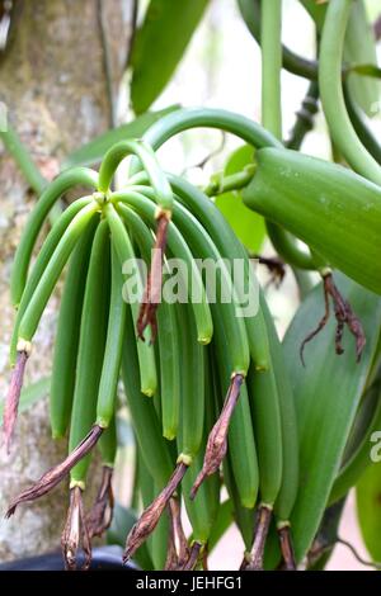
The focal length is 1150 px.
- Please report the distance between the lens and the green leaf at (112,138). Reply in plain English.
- In camera coordinates, the green leaf at (112,138) has a depth of 59.1 cm.
